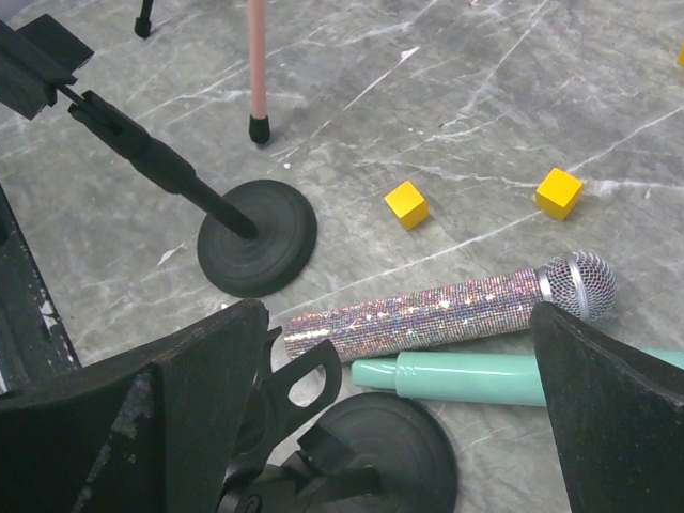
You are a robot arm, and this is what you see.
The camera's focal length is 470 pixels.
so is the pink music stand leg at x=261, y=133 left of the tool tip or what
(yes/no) yes
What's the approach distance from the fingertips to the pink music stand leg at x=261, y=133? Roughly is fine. Close to 29 cm.
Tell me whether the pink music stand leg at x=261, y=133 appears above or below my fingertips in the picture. The pink music stand leg at x=261, y=133 appears above the fingertips in the picture.
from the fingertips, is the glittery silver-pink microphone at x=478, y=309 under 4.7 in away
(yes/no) no
